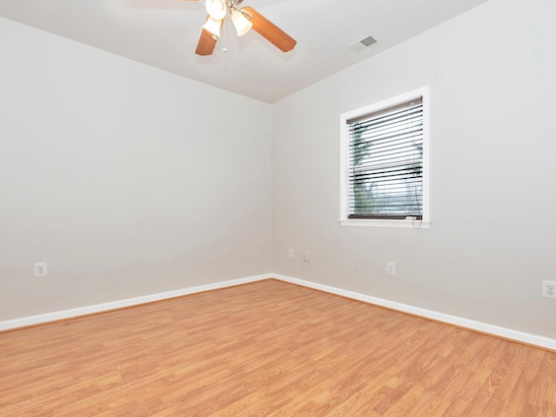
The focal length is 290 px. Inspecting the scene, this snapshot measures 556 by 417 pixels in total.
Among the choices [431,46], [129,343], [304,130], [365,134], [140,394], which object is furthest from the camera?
[304,130]

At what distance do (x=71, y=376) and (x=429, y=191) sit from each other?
9.88 ft

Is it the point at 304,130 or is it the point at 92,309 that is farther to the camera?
the point at 304,130

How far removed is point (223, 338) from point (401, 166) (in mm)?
2329

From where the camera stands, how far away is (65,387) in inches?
64.6

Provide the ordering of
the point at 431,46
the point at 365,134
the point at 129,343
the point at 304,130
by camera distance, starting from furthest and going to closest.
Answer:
the point at 304,130 > the point at 365,134 > the point at 431,46 > the point at 129,343

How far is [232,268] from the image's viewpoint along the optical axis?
3.97 m

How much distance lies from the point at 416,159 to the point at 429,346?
1.68 m

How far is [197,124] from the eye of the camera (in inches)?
147

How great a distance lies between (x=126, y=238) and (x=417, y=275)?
3.03 meters

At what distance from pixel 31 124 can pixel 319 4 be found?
2725 mm

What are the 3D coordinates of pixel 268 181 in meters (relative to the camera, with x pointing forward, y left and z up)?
(4.40, 0.14, 0.41)

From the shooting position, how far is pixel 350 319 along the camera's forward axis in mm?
2595

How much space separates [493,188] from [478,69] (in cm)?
99

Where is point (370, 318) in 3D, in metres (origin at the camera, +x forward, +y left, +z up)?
(2.61, -0.88, -1.03)

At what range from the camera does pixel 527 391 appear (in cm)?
145

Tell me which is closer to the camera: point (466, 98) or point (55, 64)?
point (466, 98)

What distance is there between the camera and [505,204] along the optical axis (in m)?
2.14

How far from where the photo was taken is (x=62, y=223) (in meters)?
2.82

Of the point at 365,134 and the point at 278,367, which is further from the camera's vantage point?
the point at 365,134

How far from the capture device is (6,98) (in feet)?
8.65

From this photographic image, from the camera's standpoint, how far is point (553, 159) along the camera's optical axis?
1935mm

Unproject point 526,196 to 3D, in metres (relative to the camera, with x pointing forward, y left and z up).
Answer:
(2.04, -1.86, 0.09)
